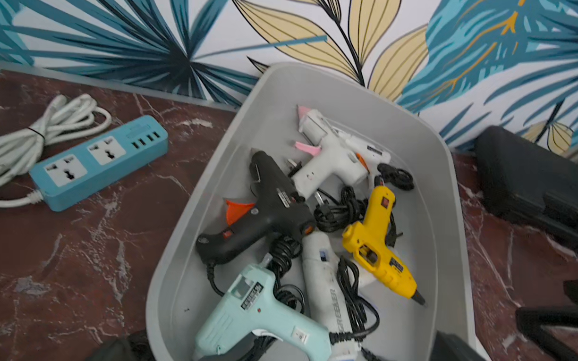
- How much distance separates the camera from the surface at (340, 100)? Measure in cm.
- About 55.8 centimeters from the camera.
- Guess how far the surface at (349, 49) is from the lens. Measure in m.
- The depth is 0.519 meters.
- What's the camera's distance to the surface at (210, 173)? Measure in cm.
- 35.0 centimeters or so.
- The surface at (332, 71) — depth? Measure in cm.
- It's about 54.7 centimeters away.
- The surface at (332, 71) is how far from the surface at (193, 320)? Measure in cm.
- Just about 41.7 centimeters.
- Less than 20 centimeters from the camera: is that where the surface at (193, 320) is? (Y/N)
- N
